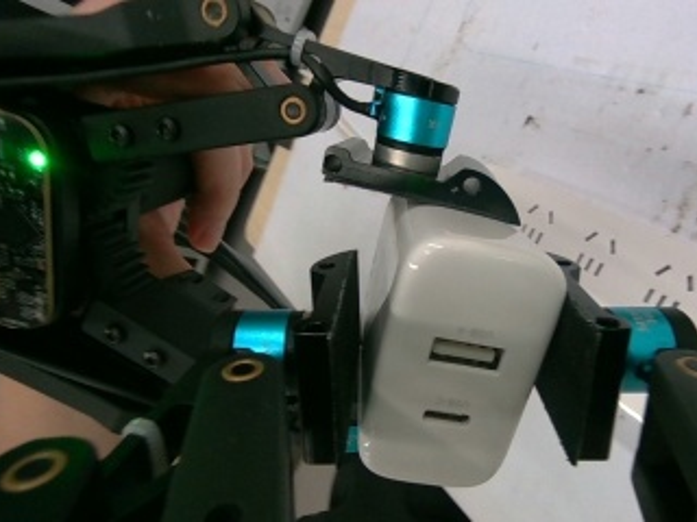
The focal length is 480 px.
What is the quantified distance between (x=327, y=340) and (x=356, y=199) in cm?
39.8

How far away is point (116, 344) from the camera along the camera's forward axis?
0.130 m

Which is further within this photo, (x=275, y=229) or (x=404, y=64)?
(x=275, y=229)

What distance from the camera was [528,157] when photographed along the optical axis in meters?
0.322

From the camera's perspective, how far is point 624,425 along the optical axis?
249 mm

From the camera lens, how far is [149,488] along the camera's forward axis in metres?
0.061

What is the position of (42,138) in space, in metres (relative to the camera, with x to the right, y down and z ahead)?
(-0.066, -0.027, 0.109)

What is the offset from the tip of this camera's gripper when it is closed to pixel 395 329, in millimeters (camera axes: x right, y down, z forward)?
(-11, 6, -26)

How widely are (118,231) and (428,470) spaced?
9.9 centimetres

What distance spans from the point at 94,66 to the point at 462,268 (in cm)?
9.6

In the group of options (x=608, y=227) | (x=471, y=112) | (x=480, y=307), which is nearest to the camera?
(x=480, y=307)

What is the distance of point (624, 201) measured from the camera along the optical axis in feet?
0.887

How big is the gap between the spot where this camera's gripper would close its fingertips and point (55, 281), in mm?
89

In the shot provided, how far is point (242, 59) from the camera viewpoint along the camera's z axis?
0.115 metres

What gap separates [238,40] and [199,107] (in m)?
0.018

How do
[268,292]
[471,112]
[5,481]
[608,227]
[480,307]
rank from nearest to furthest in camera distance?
[5,481] < [480,307] < [608,227] < [471,112] < [268,292]

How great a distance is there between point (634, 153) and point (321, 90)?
0.790 feet

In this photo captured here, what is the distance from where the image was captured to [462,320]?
0.276 feet

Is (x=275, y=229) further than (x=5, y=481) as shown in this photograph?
Yes

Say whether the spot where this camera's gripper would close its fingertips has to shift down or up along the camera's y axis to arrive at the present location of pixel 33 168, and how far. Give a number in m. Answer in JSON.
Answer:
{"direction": "up", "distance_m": 0.027}

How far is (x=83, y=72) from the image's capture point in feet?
0.374

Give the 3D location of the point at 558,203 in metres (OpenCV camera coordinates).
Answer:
(0.125, -0.034, 0.270)

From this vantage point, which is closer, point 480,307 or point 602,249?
point 480,307

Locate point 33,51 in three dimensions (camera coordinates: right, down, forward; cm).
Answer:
(-6.8, -4.6, 10.9)

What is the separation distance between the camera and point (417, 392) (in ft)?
0.290

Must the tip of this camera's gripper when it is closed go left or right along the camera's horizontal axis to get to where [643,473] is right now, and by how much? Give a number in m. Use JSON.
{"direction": "right", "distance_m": 0.027}

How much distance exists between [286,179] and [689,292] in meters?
0.456
